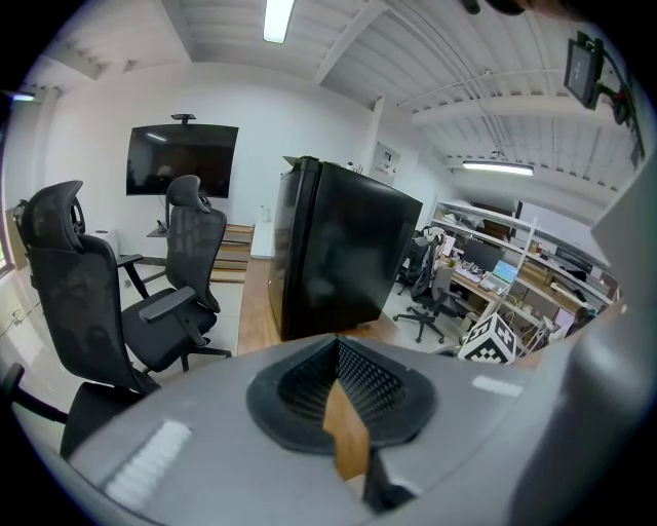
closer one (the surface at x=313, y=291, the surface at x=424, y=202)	the surface at x=313, y=291
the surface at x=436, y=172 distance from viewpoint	8.3 ft
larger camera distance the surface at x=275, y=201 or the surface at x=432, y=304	the surface at x=275, y=201
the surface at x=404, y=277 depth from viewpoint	8.5 ft
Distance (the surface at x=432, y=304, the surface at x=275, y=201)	6.9 ft
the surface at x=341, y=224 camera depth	1.1 ft
